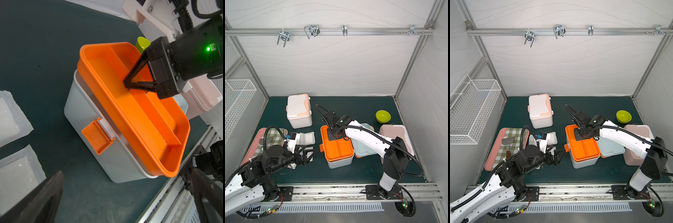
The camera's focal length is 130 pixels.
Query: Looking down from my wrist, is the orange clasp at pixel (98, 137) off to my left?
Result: Yes
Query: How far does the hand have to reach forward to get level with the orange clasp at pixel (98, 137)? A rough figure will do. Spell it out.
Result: Ninety-six millimetres
